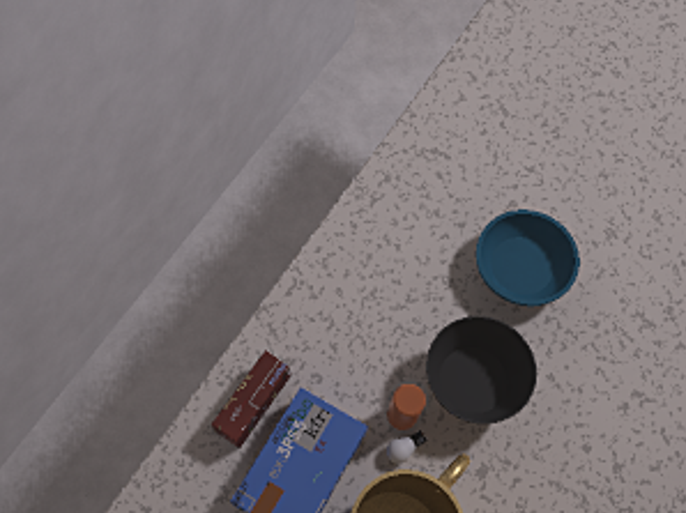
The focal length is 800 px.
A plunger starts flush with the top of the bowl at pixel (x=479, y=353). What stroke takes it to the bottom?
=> approximately 3.6 cm
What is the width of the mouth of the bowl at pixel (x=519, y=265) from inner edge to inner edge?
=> approximately 8.2 cm
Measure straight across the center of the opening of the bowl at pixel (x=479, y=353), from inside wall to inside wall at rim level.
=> approximately 8.7 cm
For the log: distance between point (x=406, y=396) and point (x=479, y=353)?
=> approximately 10.1 cm
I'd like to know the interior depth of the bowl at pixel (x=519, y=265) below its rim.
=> approximately 2.2 cm
